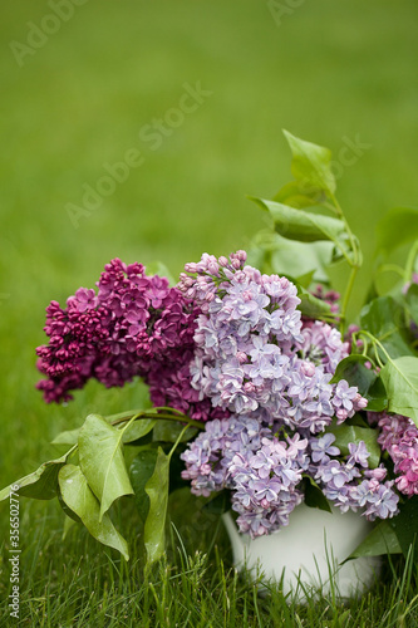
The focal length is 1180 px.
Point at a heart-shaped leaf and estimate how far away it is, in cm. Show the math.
Pixel: (103, 460)
Opposite edges: (94, 415), (111, 505)
Span in pixels = √((111 − 94)² + (505 − 415)²) = 92 px
Real span ≈ 7.4 cm
Depth = focal length × real span ÷ span in pixels = 1180 × 7.4 ÷ 92 = 94.9 cm
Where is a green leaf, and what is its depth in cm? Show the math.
Pixel: (157, 508)
Opposite edges: (151, 563), (161, 449)
Span in pixels = √((161 − 151)² + (563 − 449)²) = 114 px
Real span ≈ 9.4 cm
Depth = focal length × real span ÷ span in pixels = 1180 × 9.4 ÷ 114 = 97.3 cm
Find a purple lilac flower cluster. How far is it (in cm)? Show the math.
Pixel: (270, 400)
Opposite edges: (220, 259), (343, 510)
Span in pixels = √((343 − 220)² + (510 − 259)²) = 280 px
Real span ≈ 22.9 cm
Depth = focal length × real span ÷ span in pixels = 1180 × 22.9 ÷ 280 = 96.5 cm
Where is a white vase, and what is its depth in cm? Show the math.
Pixel: (309, 553)
Opposite edges: (231, 544), (379, 559)
Span in pixels = √((379 − 231)² + (559 − 544)²) = 149 px
Real span ≈ 13.0 cm
Depth = focal length × real span ÷ span in pixels = 1180 × 13.0 ÷ 149 = 103.0 cm
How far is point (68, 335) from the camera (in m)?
0.99
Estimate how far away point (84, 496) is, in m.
0.95
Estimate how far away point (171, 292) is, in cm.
99.0
